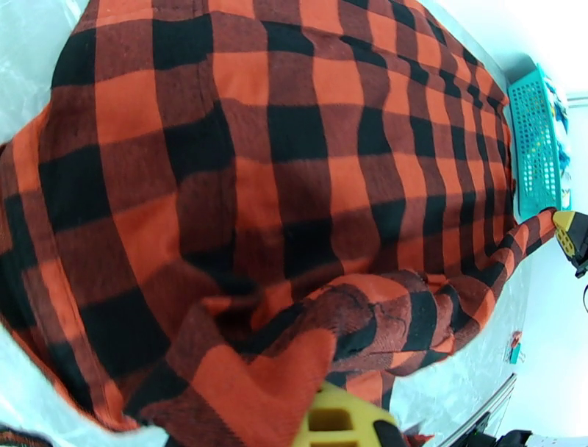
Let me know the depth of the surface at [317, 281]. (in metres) About 0.197 metres from the camera.
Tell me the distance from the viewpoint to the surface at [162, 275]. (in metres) Estimated at 0.146 metres.
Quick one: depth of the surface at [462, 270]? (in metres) Its depth is about 0.304 metres.
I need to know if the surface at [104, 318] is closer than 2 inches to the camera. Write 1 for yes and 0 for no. 0
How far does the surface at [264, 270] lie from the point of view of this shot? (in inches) Maybe 7.2 inches.
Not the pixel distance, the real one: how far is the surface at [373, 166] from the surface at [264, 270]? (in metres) ~0.118 metres
